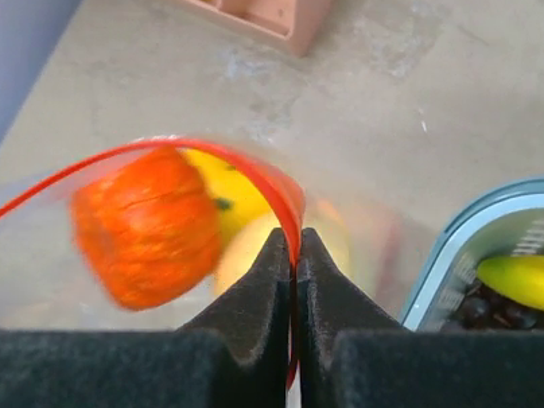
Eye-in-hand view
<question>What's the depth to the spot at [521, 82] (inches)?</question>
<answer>16.7 in</answer>
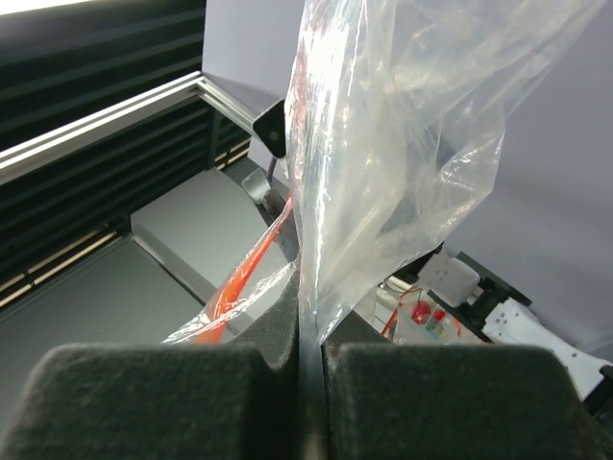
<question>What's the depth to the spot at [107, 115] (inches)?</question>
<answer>27.2 in</answer>
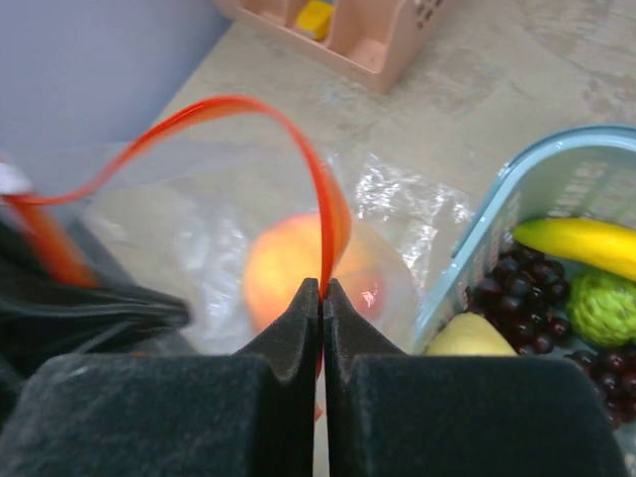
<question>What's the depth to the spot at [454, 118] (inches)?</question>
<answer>17.9 in</answer>
